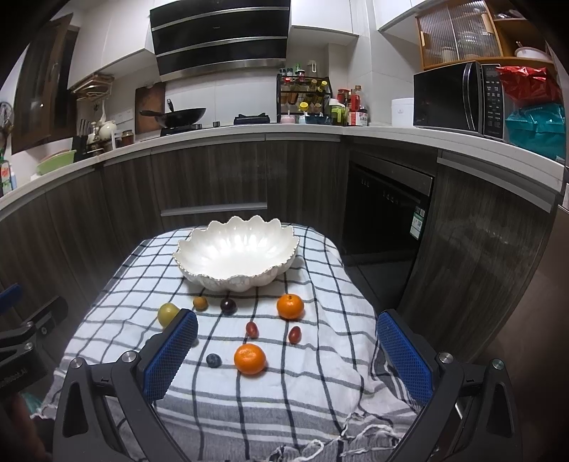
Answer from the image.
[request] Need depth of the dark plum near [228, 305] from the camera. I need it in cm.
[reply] ~36.9 cm
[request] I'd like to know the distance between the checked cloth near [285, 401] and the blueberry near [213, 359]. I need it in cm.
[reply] ~11.7 cm
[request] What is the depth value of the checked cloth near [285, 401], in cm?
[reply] ~22.3 cm
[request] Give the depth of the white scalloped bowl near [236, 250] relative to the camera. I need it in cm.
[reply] ~56.3 cm
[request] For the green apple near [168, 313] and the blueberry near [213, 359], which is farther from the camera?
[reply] the green apple
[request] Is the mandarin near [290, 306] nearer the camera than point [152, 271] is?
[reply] yep
